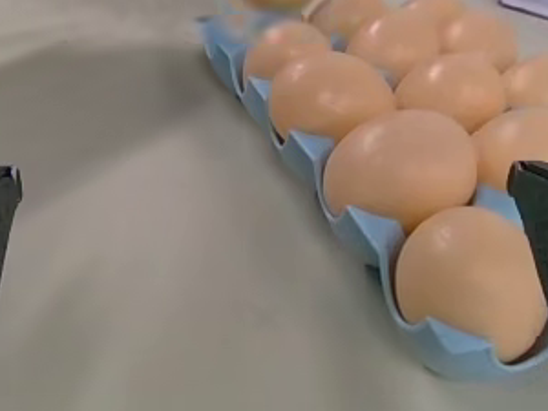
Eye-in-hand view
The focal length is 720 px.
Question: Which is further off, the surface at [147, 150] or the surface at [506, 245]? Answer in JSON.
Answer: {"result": "surface at [147, 150]"}

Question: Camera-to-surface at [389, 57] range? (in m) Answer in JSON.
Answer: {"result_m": 0.312}

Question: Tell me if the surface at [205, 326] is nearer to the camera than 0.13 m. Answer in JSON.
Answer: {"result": false}

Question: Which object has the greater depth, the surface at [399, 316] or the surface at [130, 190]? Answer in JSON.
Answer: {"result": "surface at [130, 190]"}

